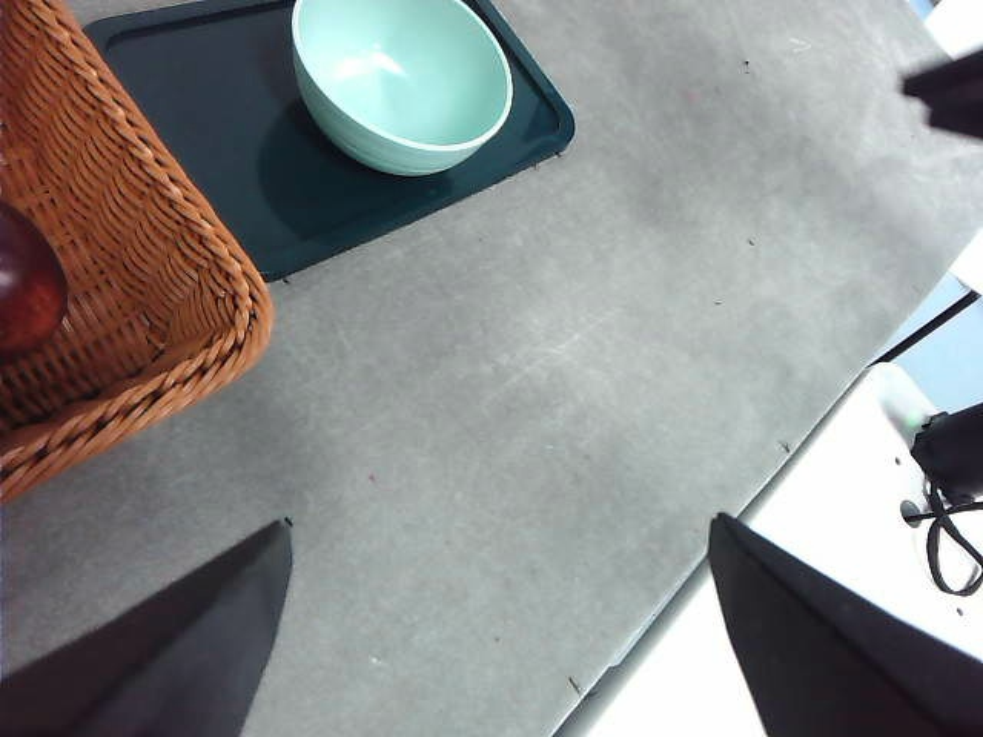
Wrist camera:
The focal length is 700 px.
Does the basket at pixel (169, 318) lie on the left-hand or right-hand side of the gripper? left
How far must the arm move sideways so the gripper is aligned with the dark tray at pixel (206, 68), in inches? left: 6.4 inches
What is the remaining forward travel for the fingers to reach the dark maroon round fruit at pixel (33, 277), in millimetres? approx. 141 millimetres
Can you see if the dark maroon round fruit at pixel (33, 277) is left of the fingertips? yes
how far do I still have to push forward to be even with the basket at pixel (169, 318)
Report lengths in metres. approx. 0.188 metres
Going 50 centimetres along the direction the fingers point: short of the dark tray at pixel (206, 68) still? no
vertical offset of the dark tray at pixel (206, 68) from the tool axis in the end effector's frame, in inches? up: 3.6 inches
